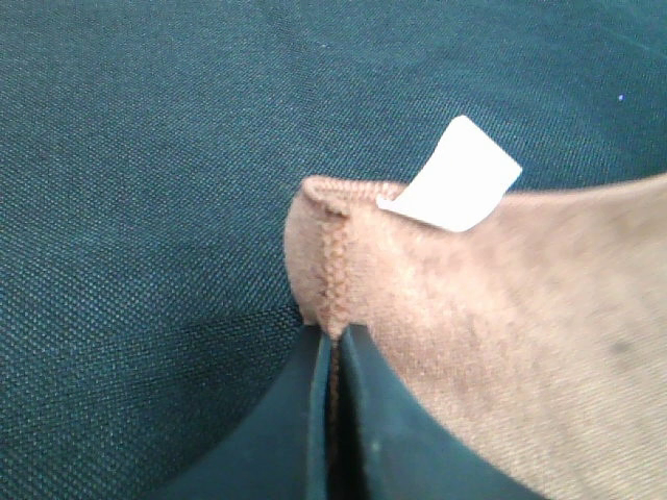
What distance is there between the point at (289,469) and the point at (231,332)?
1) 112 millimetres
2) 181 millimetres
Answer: 1)
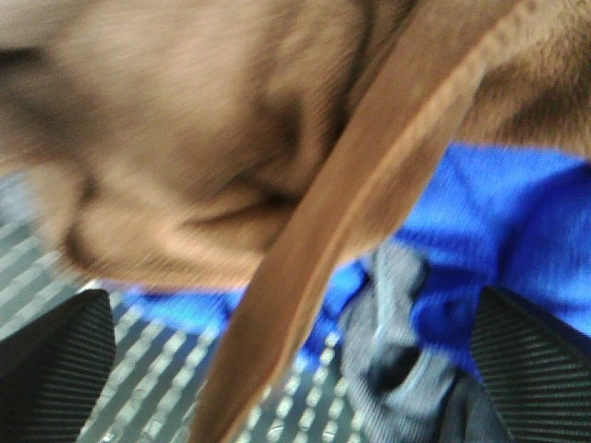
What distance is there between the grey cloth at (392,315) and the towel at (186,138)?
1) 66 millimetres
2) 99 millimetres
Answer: 2)
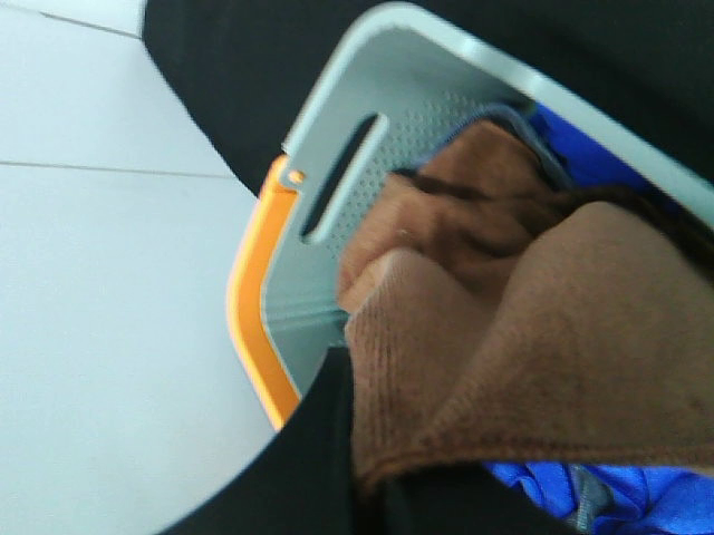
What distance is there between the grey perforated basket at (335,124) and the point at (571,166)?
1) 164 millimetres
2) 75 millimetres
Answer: 1)
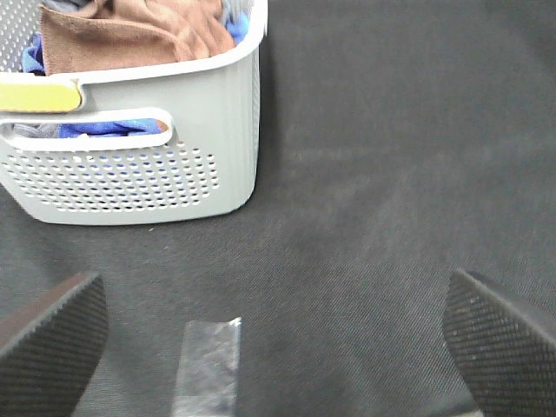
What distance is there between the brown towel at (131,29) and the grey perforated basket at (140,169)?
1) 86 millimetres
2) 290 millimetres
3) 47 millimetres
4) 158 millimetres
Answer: 4)
